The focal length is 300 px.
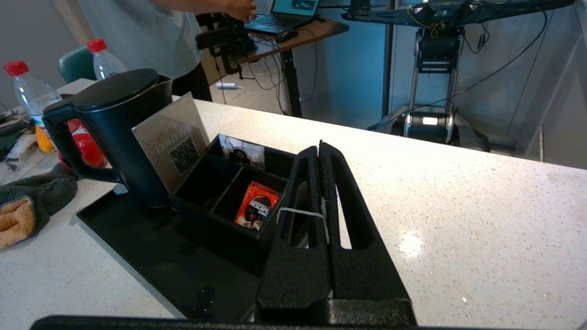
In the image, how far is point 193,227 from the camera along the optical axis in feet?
1.46

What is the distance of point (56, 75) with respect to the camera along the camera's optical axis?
1.80 meters

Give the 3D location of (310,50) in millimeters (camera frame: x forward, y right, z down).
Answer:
(1644, 88, -653)

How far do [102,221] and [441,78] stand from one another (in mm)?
1242

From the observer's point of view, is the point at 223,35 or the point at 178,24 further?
the point at 223,35

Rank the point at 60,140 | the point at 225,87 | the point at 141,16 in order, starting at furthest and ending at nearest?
the point at 225,87 → the point at 141,16 → the point at 60,140

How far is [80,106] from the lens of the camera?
0.39 m

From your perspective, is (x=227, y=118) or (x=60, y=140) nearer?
(x=60, y=140)

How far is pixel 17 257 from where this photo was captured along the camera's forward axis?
17.91 inches

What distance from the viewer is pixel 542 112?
1.11m

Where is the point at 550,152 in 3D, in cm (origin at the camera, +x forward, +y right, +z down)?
(92.5, 80.9, -4.8)

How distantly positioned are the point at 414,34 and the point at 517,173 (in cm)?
113.1

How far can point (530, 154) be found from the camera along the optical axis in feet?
3.78

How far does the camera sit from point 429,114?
1157 mm

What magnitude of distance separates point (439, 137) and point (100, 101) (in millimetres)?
1139

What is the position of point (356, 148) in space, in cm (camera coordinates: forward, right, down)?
(53.0, 11.0, -3.5)

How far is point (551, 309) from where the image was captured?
0.29 meters

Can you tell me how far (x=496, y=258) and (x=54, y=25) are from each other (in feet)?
7.85

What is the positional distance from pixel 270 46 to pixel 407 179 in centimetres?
90.3

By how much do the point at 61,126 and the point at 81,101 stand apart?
0.07 meters

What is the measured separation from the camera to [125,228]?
1.536 ft

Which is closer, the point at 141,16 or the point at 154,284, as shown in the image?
the point at 154,284

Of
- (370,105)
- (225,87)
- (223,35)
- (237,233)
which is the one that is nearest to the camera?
(237,233)
